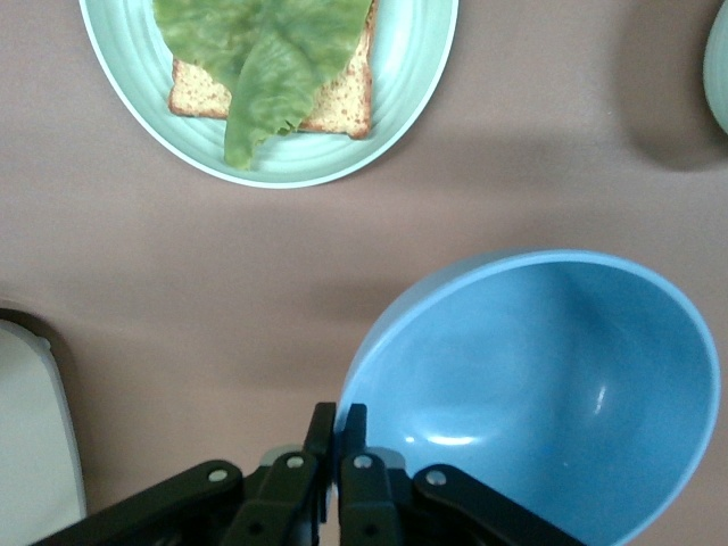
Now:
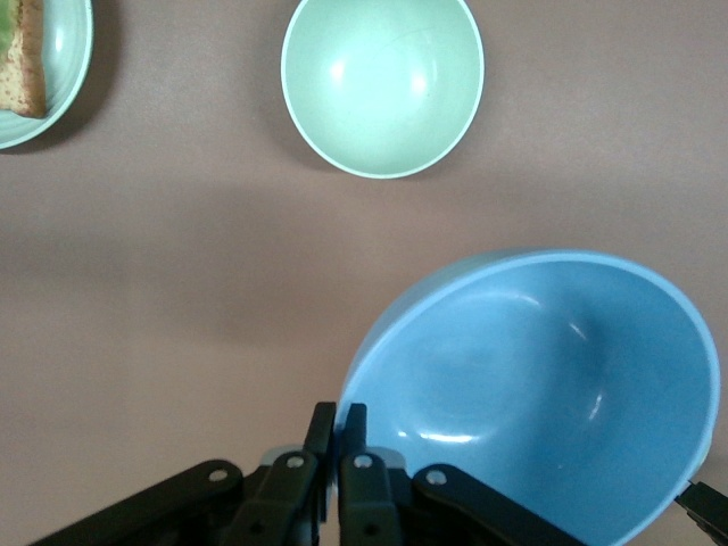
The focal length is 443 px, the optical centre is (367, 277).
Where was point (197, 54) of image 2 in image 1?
[548, 38]
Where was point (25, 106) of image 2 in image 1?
[363, 126]
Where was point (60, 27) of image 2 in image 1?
[399, 25]
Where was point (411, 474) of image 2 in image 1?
moved
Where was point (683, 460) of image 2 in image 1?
moved
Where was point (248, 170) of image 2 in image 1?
[592, 178]
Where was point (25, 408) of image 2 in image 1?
hidden
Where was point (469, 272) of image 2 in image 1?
moved
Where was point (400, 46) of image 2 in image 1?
out of view
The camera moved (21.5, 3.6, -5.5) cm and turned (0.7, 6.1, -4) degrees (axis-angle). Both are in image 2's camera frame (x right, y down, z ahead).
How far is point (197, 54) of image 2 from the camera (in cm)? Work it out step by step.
Match in image 1: (548, 38)
Lens distortion: small
With the camera's turn undone = (548, 38) rotated by (-0.7, -6.1, 4) degrees = (509, 65)
Parallax in x = 509 − 197 = 312 px
Pixels from centre = 509 − 367 = 142 px
Depth = (focal length × move right − pixels from centre × move ahead) ÷ parallax = (443 × 21.5 − 142 × (-5.5)) ÷ 312 = (9524.5 − (-781)) ÷ 312 = 10305.5 ÷ 312 = 33.0 cm
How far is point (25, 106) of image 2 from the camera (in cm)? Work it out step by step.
Match in image 1: (363, 126)
Lens distortion: small
With the camera's turn undone = (363, 126) rotated by (-0.7, -6.1, 4) degrees = (326, 130)
Parallax in x = 326 − 25 = 301 px
Pixels from centre = 326 − 367 = -41 px
Depth = (focal length × move right − pixels from centre × move ahead) ÷ parallax = (443 × 21.5 − (-41) × (-5.5)) ÷ 301 = (9524.5 − 225.5) ÷ 301 = 9299 ÷ 301 = 30.9 cm
